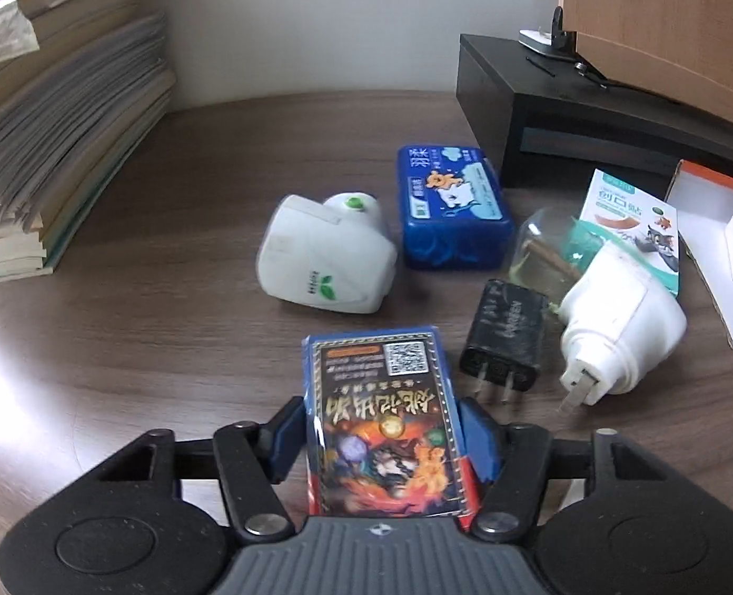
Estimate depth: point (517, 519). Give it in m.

0.058 meters

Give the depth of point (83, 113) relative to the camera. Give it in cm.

24.4 centimeters

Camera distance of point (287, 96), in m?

0.407 meters

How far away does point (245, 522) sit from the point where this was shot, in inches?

2.3 inches

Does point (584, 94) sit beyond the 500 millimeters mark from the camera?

No

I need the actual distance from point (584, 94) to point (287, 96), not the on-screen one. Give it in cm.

31.9 centimeters

